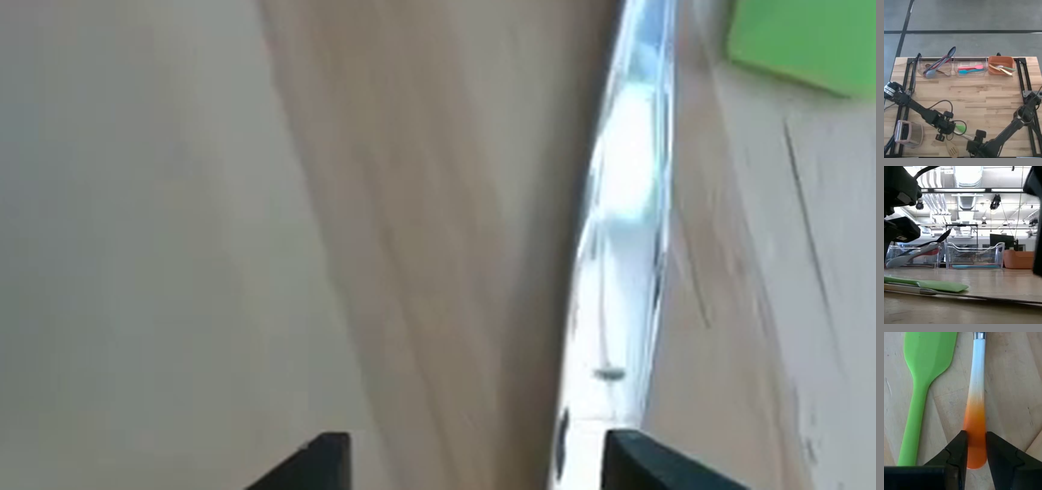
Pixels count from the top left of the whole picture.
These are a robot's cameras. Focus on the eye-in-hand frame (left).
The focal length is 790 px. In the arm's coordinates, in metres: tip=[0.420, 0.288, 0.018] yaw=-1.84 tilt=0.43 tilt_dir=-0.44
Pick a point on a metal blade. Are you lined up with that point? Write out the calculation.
Metal blade: at (612, 272)
Where the gripper would land: (478, 462)
Gap right in the image ≈ 0.023 m
Gap up in the image ≈ 0.031 m
Image right, in the arm's axes = (cos(yaw), sin(yaw)) = (cos(-1.84), sin(-1.84)) = (-0.266, -0.964)
Image up, in the arm's axes = (-sin(yaw), cos(yaw)) = (0.964, -0.266)
Move = gap right × image right + gap up × image up = 0.023 × (-0.266, -0.964) + 0.031 × (0.964, -0.266) = (0.024, -0.030) m
Goal = tip + move = (0.420, 0.288) + (0.024, -0.030) = (0.444, 0.258) m
Length of the move = √(0.024² + (-0.030)²) = 0.038 m
Lined up (within 0.02 m)? 0.038 ≥ 0.02, so no
